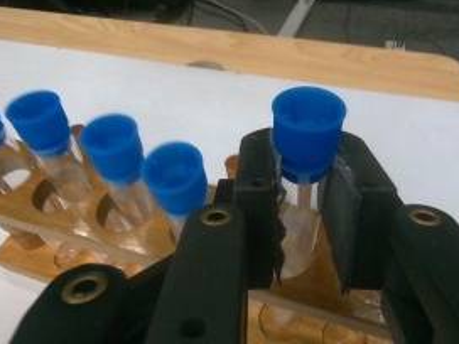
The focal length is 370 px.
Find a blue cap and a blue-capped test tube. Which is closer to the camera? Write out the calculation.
Blue cap: pixel (172, 167), depth ≈ 10.0 cm
Blue-capped test tube: pixel (316, 144), depth ≈ 7.8 cm
Depths: 7.8 < 10.0
Answer: blue-capped test tube
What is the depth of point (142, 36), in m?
0.429
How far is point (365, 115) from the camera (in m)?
0.284
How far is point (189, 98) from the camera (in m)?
0.311
